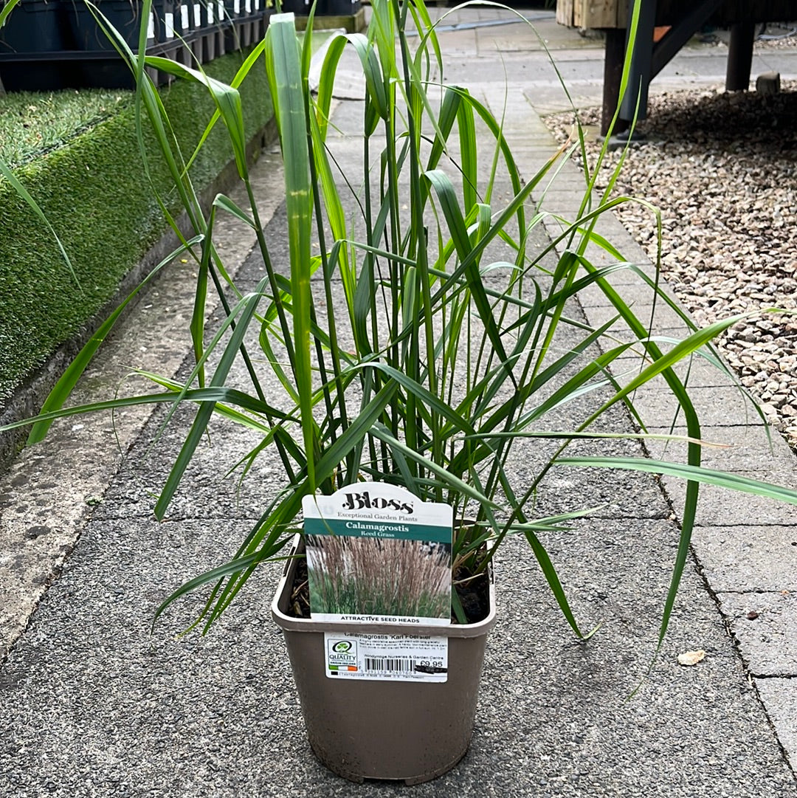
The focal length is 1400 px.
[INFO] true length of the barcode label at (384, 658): 10.3 cm
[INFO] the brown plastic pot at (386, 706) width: 20.5 cm
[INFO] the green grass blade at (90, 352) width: 1.0 cm
